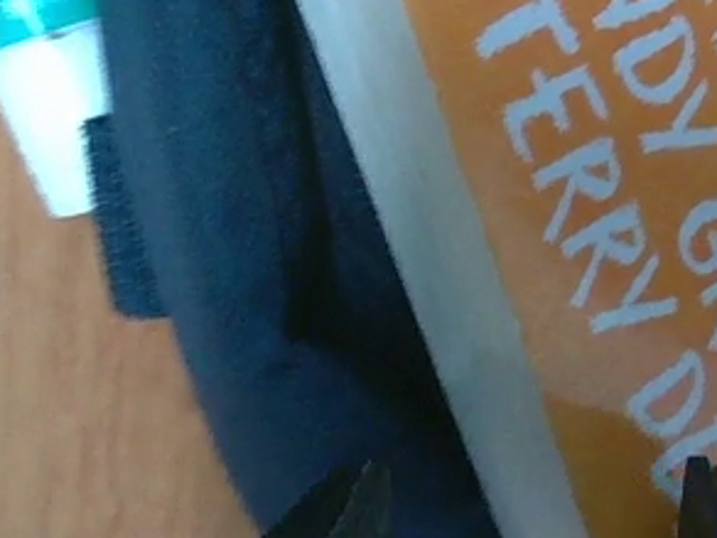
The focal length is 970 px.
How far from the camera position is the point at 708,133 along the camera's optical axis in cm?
9.5

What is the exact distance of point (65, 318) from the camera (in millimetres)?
145

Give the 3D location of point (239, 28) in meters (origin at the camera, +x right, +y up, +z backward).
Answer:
(-0.013, 0.027, -0.107)

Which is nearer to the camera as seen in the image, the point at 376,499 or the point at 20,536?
the point at 376,499

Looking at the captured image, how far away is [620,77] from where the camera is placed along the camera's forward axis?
0.091 metres

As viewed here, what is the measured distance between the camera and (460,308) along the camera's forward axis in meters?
0.099

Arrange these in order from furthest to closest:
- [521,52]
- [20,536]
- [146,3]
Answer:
[20,536]
[146,3]
[521,52]

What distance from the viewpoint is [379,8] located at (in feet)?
0.287

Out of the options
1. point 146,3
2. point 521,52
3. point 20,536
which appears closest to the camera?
point 521,52

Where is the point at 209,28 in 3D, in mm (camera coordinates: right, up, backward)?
(-16, 26, -107)

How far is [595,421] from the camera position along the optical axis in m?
0.093

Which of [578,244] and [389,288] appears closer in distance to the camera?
[578,244]

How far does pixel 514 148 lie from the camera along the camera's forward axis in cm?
8.9

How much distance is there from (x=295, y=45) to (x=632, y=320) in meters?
0.049

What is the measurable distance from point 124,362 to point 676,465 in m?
0.085

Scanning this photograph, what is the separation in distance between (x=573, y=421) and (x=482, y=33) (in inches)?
1.49

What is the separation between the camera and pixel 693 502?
0.088 m

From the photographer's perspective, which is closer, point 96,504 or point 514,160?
point 514,160

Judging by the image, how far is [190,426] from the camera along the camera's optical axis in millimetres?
154

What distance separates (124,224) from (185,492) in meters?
0.051

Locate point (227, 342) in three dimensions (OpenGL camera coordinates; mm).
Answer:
(-15, -8, -116)

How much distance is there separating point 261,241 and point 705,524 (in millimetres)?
57

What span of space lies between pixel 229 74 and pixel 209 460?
70 millimetres
